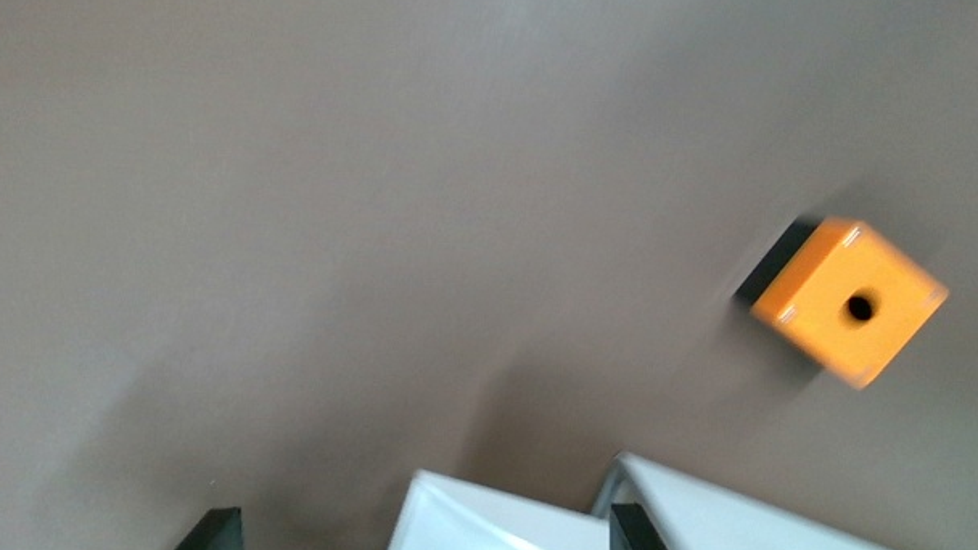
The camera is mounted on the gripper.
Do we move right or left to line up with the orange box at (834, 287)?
right
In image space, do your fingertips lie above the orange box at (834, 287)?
no
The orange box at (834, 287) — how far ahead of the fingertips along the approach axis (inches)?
8.3 inches
